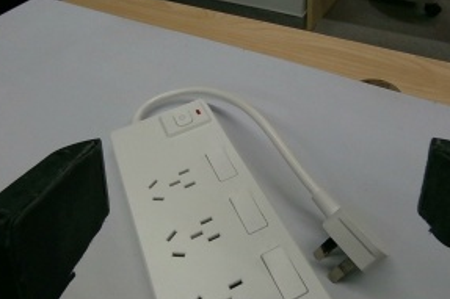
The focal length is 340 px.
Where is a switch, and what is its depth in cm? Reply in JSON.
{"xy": [182, 121], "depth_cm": 28.0}
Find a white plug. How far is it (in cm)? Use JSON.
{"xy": [348, 251], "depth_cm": 18.9}
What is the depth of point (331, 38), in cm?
42.8
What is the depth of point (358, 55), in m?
0.397
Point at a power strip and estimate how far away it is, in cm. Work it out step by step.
Pixel: (204, 226)
Endpoints: (148, 273), (266, 198)
Size in pixels = √((266 − 148)² + (273 − 198)²) = 140 px
Real size ≈ 8.4 cm
Distance from the camera = focal length × real size / size in pixels = 340 × 8.4 / 140 = 20.4 cm
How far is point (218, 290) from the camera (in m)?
0.186
